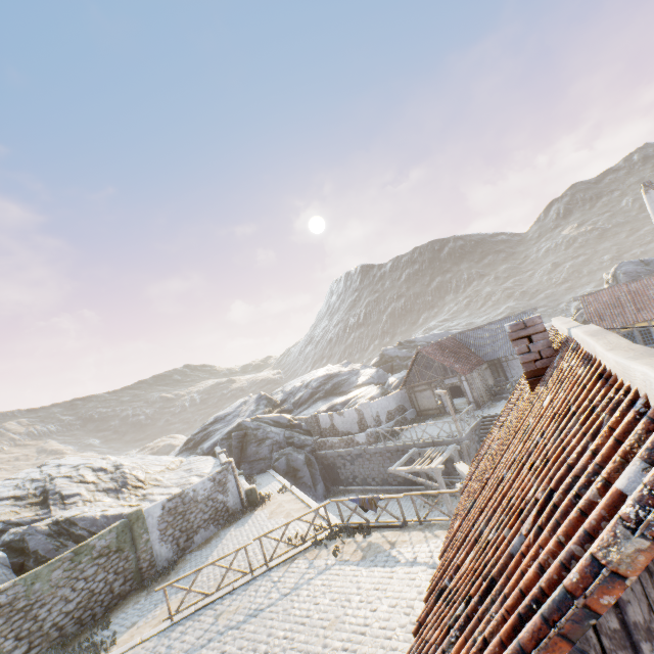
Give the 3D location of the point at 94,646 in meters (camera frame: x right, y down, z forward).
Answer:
(-8.04, 11.04, 11.30)

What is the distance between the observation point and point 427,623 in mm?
3795

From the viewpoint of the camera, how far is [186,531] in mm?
17203

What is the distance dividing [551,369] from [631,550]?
13.1ft

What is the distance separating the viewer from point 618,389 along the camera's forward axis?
2219mm

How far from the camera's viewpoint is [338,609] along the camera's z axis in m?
9.45

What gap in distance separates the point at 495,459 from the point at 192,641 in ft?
37.2

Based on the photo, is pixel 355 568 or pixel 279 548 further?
pixel 279 548

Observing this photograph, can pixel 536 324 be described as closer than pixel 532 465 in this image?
No

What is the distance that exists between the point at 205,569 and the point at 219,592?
8.78 ft

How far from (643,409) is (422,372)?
27.3m

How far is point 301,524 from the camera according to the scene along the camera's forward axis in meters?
15.7

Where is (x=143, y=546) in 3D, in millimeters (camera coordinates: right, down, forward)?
(-8607, 10285, 15344)

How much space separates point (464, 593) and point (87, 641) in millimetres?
16176

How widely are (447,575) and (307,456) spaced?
26.4 metres

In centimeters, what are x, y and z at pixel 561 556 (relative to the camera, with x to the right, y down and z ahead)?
(121, 118, 168)

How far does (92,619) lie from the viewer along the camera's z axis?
13.2m

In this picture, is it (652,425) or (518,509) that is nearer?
(652,425)

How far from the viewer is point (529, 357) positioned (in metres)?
5.30

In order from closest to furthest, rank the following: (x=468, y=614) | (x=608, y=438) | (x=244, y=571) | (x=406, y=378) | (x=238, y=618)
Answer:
(x=608, y=438) → (x=468, y=614) → (x=238, y=618) → (x=244, y=571) → (x=406, y=378)

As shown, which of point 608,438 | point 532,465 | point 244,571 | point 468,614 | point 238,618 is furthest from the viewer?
point 244,571

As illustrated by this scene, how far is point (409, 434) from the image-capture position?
82.3 ft

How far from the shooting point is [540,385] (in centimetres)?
500
